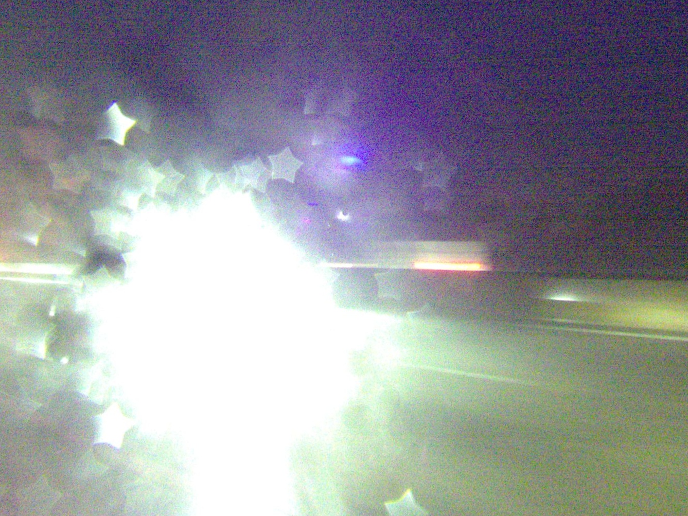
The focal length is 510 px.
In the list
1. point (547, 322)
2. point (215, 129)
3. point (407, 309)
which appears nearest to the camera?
point (215, 129)

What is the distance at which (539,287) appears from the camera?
10.3 m

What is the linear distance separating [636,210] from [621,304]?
2855cm

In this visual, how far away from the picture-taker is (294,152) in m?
2.23

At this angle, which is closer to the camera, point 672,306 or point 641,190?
point 672,306

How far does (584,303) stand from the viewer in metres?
9.83

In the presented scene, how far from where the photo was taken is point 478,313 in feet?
35.4

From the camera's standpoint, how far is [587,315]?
9760 millimetres

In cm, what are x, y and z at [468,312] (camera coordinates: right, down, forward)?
(248, 106, 1088)

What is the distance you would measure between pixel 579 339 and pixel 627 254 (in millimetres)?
30008

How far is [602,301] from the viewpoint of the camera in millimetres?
9719

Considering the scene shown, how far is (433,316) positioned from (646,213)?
2868 centimetres

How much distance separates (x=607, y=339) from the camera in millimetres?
8796

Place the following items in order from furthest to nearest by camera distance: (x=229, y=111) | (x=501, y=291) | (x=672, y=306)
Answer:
1. (x=501, y=291)
2. (x=672, y=306)
3. (x=229, y=111)

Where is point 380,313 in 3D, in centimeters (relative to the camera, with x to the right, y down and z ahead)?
(78, 119, 1178)

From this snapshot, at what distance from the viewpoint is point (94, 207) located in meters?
2.93

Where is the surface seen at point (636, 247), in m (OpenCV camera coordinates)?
(18.21, -0.70, 34.85)

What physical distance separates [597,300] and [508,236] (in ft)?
33.4

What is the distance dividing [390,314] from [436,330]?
1009 millimetres

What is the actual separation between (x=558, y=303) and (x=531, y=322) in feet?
1.89

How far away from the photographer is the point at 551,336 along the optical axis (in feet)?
30.3

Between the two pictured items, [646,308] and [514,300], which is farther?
[514,300]

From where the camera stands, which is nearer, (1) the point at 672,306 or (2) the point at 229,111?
(2) the point at 229,111
